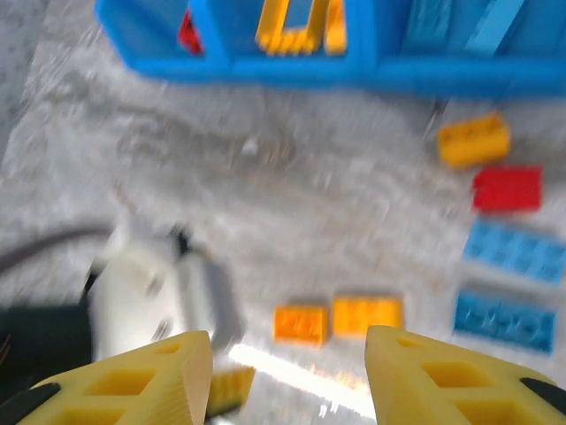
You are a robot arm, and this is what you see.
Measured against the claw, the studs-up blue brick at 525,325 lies right.
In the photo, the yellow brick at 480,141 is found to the right of the gripper.
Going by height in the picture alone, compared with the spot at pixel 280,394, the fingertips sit higher.
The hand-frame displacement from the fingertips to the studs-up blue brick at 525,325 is 0.173m right, 0.106m down and 0.118m forward.
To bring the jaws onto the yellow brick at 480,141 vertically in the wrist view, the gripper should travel 0.009m up.
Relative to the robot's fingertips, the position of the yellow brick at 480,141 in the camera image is higher.
